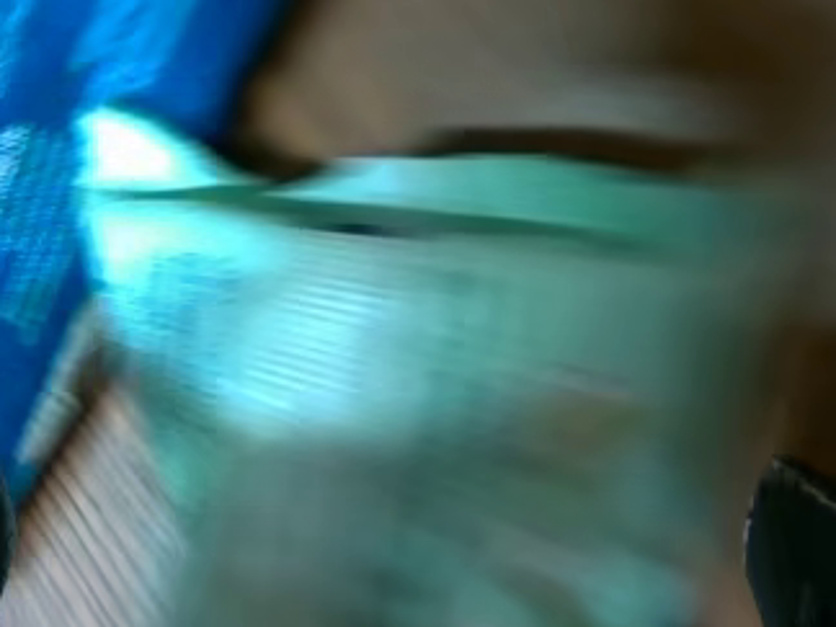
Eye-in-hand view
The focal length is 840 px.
Quick one: fingertip distance to the green packet? In centimetres, please. My estimate: 2.7 centimetres.
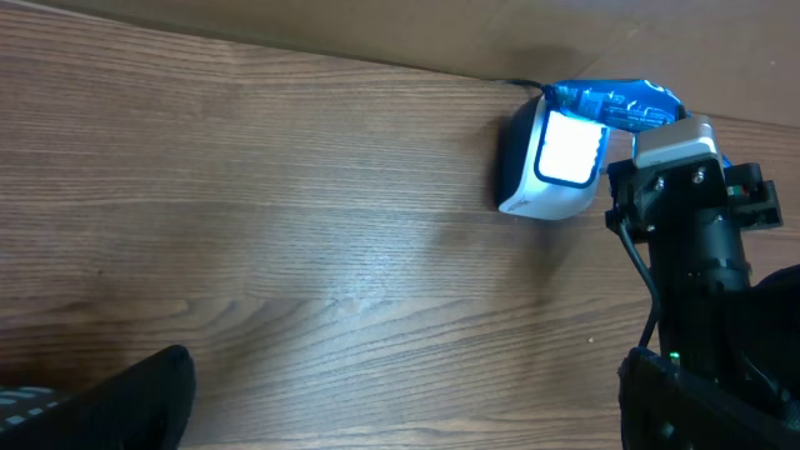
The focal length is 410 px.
Quick one: fingertip distance to the blue packet? In centimetres, please. My estimate: 32.1 centimetres.
